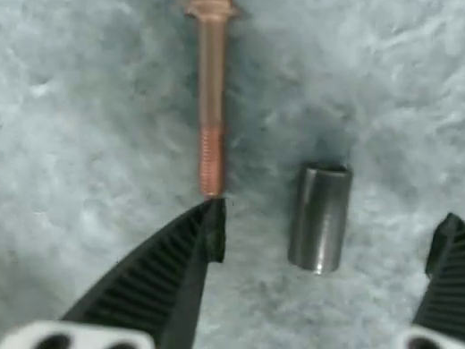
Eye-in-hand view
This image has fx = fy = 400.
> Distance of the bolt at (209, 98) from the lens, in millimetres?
~137 millimetres
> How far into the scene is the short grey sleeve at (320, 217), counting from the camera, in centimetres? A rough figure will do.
~13 centimetres
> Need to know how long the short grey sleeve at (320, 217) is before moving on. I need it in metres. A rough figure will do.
~0.03 metres
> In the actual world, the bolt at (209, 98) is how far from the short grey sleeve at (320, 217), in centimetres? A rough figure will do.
~5 centimetres
